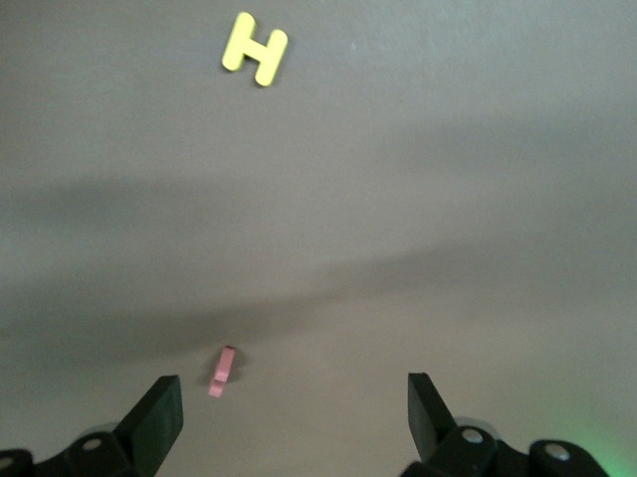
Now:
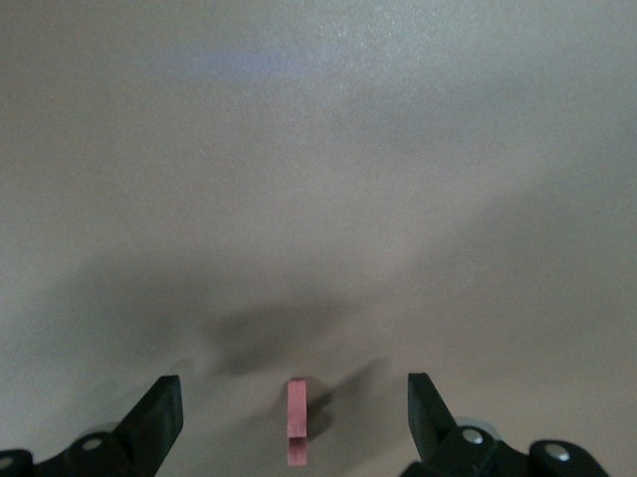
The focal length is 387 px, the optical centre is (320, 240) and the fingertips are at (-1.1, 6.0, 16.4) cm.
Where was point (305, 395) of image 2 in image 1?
[233, 356]
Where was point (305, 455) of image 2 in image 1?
[221, 389]
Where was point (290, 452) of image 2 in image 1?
[211, 387]
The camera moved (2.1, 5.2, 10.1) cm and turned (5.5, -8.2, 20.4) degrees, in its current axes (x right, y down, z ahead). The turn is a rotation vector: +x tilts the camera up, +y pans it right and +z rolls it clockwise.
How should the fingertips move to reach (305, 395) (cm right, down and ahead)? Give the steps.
Same point in image 1: (233, 356)
Lens distortion: small
With the camera's turn undone = (233, 356) rotated by (-5.5, 8.2, -20.4) degrees = (340, 409)
Disparity in x = 340 - 305 = 35 px
Pixels from centre = 340 - 320 = 20 px
Depth = (focal length * move right - pixels from centre * move ahead) / disparity = (387 * 2.1 - 20 * 10.1) / 35 = (812.7 - 202) / 35 = 610.7 / 35 = 17.4 cm
Right of the camera = (x - centre x) * depth / focal length = (305 - 320) * 17.4 / 387 = -0.7 cm
Down from the camera = (y - centre y) * depth / focal length = (395 - 240) * 17.4 / 387 = 7.0 cm
Offset = (right, down, depth) - fingertips = (-0.7, 7.0, 17.4) - (-1.1, 6.0, 16.4) = (0.4, 1.0, 1.0) cm
Would closing now pinch that exact spot? maybe
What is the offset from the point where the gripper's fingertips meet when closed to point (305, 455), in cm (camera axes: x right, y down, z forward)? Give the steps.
Same point in image 1: (221, 389)
Lens distortion: small
With the camera's turn undone = (221, 389) rotated by (-5.5, 8.2, -20.4) degrees = (340, 446)
Disparity in x = 340 - 305 = 35 px
Pixels from centre = 340 - 320 = 20 px
Depth = (focal length * move right - pixels from centre * move ahead) / disparity = (387 * 2.1 - 20 * 10.1) / 35 = (812.7 - 202) / 35 = 610.7 / 35 = 17.4 cm
Right of the camera: about -0.7 cm
Down from the camera: about 9.8 cm
Offset = (right, down, depth) - fingertips = (-0.7, 9.8, 17.4) - (-1.1, 6.0, 16.4) = (0.4, 3.8, 1.0) cm
Would closing now pinch that exact spot? no
